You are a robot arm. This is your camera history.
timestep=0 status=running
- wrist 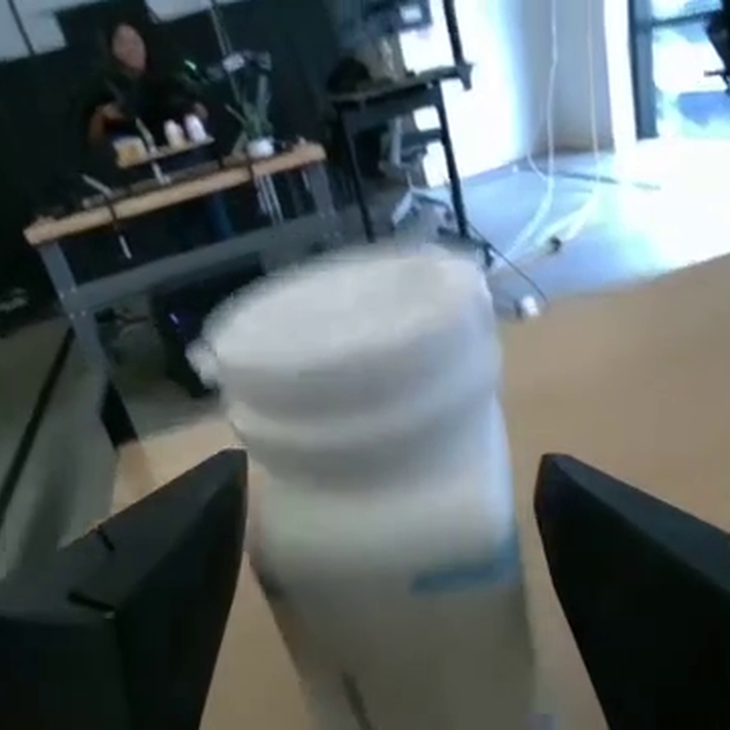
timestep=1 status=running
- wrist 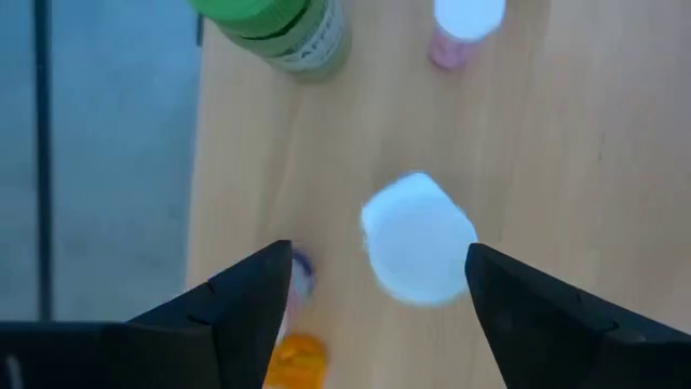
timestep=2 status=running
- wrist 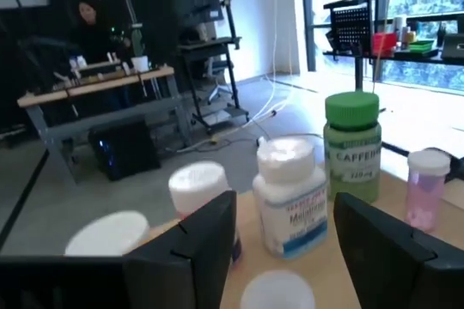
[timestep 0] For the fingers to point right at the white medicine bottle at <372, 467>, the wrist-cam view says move up.
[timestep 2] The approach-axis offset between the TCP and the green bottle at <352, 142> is 0.12 metres.
